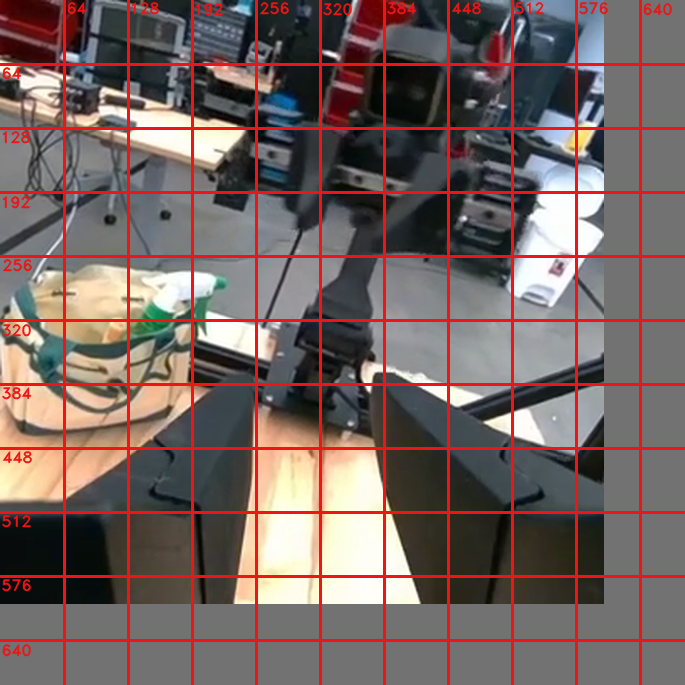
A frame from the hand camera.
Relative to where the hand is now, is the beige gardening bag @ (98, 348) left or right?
left
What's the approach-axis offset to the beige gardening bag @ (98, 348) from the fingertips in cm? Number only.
36.4
